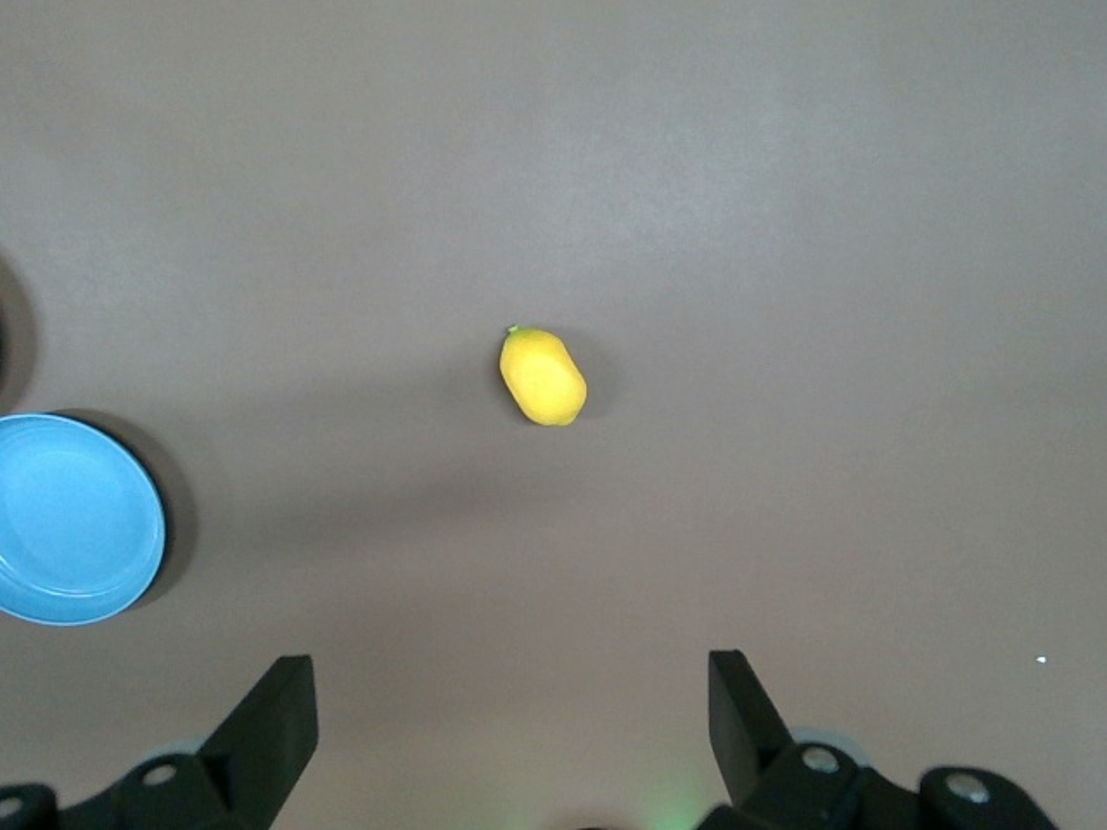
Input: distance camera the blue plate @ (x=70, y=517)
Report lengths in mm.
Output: 605 millimeters, roughly.
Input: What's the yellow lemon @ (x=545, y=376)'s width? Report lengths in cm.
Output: 5.8 centimeters wide.
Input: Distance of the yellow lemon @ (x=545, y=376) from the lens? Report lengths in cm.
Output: Maybe 53.5 centimeters.
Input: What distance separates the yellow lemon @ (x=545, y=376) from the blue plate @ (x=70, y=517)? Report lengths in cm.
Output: roughly 45.8 centimeters
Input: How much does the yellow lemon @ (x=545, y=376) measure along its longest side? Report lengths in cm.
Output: Best guess, 9.4 centimeters.
